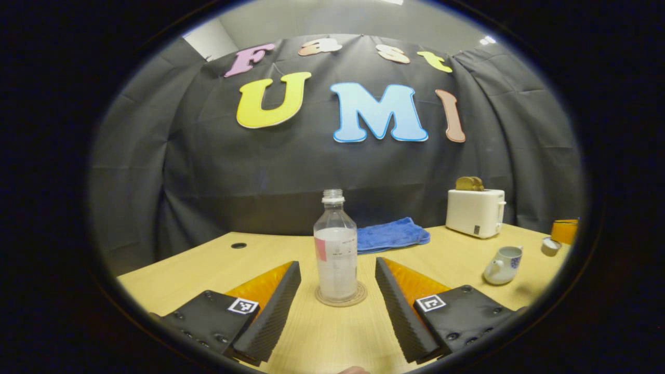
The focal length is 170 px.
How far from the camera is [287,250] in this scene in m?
0.486

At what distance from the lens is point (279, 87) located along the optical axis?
1.956ft

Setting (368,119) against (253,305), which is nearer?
(253,305)

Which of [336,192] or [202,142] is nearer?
[336,192]

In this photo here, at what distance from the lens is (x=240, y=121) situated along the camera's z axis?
603mm

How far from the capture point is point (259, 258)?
409 millimetres

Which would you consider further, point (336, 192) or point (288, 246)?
point (288, 246)

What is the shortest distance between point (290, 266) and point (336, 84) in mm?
758

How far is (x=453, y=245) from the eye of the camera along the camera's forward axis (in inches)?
15.15

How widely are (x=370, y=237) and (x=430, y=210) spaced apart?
30.7cm

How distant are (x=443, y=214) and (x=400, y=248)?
1.045 ft

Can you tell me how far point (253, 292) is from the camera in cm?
8.0

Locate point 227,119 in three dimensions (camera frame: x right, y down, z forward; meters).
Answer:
(-0.498, -0.377, 0.605)

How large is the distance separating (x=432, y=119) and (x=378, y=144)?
1.028ft

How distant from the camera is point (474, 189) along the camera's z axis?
0.424m

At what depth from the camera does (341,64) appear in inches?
23.04

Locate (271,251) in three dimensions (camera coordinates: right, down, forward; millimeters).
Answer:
(-195, 222, 472)

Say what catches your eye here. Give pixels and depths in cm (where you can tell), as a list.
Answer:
- wooden table [311, 332]
- round coaster [358, 297]: 23.5 cm
- white teapot [501, 266]
- clear plastic water bottle [335, 249]
- folded blue towel [393, 235]: 48.5 cm
- lid [550, 245]
